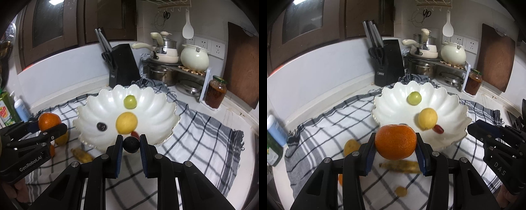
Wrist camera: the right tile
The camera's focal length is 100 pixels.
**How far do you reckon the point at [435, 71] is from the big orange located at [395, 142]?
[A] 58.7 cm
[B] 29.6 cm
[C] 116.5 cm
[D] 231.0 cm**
[A] 58.7 cm

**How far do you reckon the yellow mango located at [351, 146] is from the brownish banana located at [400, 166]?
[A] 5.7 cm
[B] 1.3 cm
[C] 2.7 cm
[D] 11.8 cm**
[D] 11.8 cm

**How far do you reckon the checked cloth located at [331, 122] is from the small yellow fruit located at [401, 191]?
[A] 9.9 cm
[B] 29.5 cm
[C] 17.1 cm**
[B] 29.5 cm

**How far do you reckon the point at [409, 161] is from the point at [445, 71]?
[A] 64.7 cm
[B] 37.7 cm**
[A] 64.7 cm

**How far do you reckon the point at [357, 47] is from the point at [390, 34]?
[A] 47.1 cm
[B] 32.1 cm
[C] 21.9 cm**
[B] 32.1 cm

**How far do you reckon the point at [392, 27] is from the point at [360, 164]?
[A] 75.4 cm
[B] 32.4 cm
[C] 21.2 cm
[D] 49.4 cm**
[A] 75.4 cm

